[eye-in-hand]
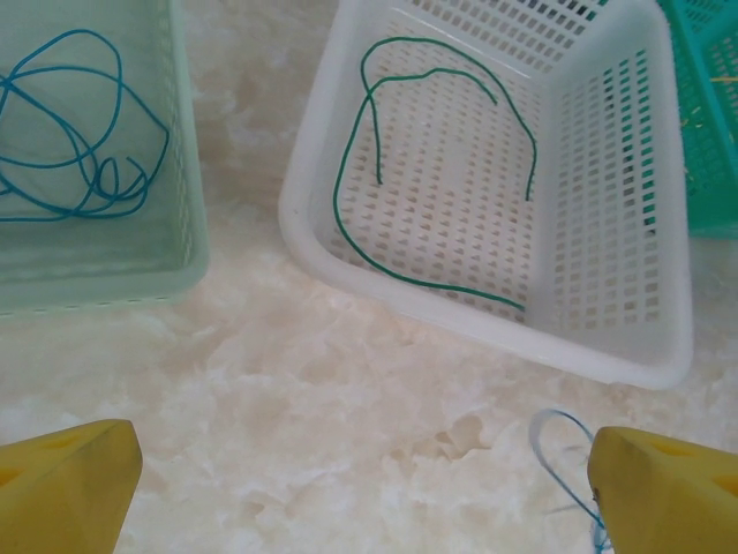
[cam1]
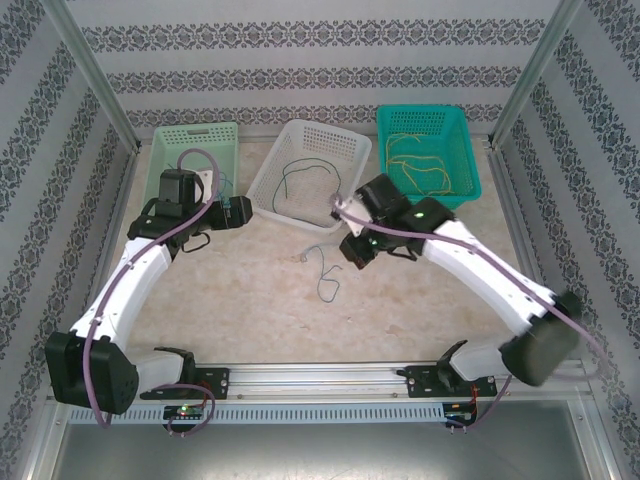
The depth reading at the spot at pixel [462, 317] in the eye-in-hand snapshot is 22.3 centimeters.
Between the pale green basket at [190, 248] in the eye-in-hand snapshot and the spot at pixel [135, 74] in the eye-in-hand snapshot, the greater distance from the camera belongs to the spot at pixel [135, 74] in the eye-in-hand snapshot.
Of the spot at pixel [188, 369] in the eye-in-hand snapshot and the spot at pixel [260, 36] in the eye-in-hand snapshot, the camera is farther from the spot at pixel [260, 36] in the eye-in-hand snapshot.
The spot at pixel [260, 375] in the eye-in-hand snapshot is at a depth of 28.4 centimeters.
